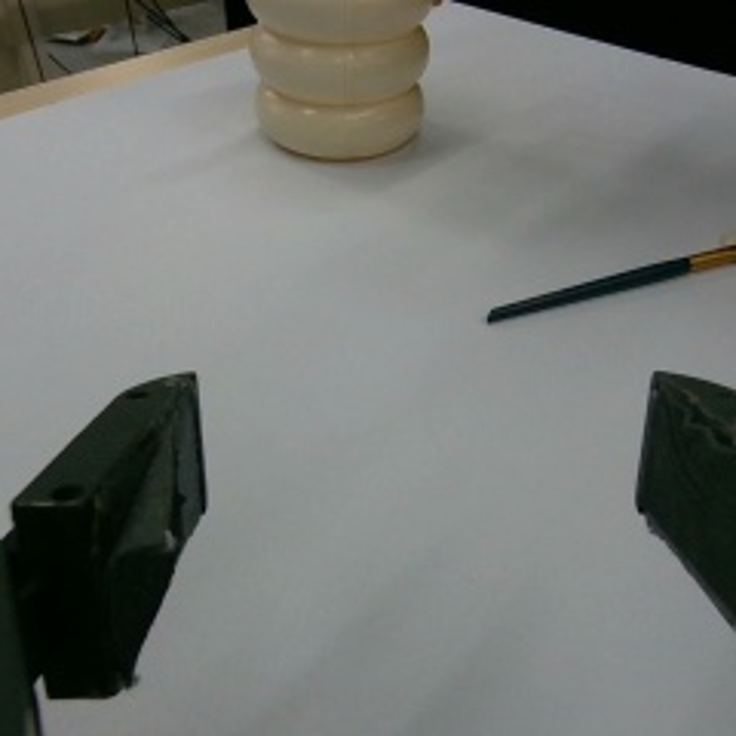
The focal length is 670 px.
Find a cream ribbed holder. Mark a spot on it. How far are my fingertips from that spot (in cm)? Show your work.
Where the fingertips would meet: pixel (427, 412), depth ≈ 11.4 cm
Cream ribbed holder: pixel (335, 50), depth ≈ 34.6 cm
Ahead = object depth - fingertip depth = 34.6 - 11.4 = 23.2 cm
Right of the fingertips ≈ -2.8 cm
Down from the fingertips ≈ -17.3 cm
Total distance = √(ahead² + right² + down²) = √(23.2² + (-2.8)² + (-17.3)²) = 29.1 cm
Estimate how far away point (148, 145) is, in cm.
40.2
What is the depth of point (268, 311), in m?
0.29
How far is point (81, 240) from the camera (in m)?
0.33
